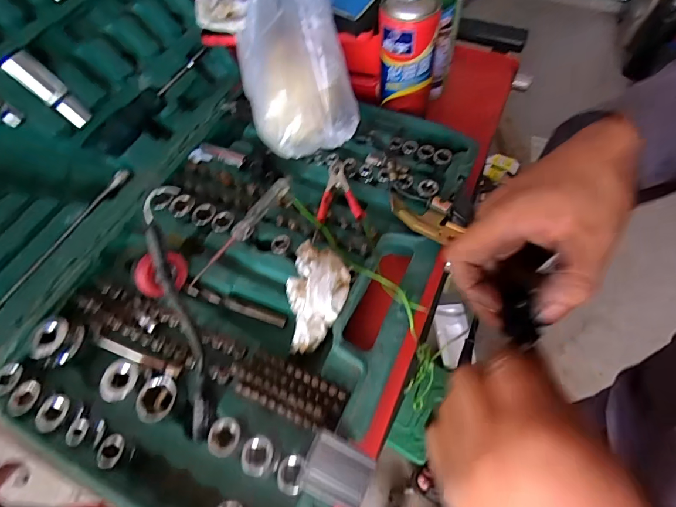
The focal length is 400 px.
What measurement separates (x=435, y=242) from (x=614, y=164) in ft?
0.557

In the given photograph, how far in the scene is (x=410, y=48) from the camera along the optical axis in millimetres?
416

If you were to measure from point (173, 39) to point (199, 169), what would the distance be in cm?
16.8

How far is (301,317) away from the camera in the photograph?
13.51 inches

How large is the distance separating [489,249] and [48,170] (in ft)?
1.434

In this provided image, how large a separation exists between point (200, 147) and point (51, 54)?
0.537ft

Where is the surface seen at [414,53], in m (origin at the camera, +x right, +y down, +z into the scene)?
(0.084, -0.218, 0.421)

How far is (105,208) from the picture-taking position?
0.430 m

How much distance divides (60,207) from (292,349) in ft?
0.912

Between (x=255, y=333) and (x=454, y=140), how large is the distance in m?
0.311

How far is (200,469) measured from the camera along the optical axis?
1.084 feet

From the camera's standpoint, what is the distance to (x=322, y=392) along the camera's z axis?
1.075ft

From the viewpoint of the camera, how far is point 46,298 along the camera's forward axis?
388mm

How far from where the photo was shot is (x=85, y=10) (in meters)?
0.431

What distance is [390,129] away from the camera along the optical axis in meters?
0.476

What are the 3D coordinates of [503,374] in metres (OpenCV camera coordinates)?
(0.085, 0.061, 0.201)

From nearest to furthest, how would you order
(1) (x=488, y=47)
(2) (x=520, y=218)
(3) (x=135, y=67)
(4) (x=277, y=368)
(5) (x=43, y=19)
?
(2) (x=520, y=218) < (4) (x=277, y=368) < (5) (x=43, y=19) < (3) (x=135, y=67) < (1) (x=488, y=47)

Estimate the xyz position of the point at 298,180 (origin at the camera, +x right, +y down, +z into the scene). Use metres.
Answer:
(-0.045, -0.084, 0.451)

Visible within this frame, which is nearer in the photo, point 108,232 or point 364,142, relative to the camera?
point 108,232

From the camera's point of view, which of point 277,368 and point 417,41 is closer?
point 277,368

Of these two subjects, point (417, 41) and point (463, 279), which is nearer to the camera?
point (463, 279)

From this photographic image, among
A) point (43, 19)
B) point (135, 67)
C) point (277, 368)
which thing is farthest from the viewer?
point (135, 67)

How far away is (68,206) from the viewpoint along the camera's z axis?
413 mm
